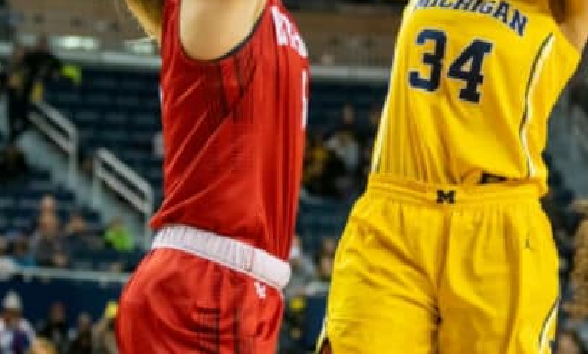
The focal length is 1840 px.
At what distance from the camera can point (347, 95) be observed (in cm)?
2691

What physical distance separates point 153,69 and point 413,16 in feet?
73.2

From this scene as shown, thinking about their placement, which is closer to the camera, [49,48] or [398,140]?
[398,140]

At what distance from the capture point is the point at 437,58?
498 cm

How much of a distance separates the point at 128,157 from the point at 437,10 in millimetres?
19000

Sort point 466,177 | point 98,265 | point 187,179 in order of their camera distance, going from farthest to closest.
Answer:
point 98,265 → point 466,177 → point 187,179

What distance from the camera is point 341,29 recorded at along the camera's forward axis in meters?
29.2

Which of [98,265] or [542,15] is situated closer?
[542,15]

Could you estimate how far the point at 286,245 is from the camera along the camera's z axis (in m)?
4.22

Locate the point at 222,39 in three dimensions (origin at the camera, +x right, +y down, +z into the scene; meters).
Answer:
(-0.16, -0.30, 4.05)

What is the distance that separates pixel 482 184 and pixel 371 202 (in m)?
0.30

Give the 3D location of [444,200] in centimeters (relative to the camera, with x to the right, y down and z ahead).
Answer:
(40, 6, 488)

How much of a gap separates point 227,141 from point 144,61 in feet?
75.7

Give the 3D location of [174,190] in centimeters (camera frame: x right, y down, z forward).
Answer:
(-27, 3, 416)

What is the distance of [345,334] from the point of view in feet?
15.7

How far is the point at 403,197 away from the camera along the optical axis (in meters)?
4.92

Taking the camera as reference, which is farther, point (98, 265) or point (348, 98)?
point (348, 98)

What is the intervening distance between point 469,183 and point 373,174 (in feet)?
1.03

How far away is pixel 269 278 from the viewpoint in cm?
414

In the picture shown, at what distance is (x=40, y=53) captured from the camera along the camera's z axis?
23.8m

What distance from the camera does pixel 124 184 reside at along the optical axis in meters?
22.8

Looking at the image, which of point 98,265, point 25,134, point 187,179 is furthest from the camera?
point 25,134

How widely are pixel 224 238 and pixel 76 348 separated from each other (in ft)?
40.4
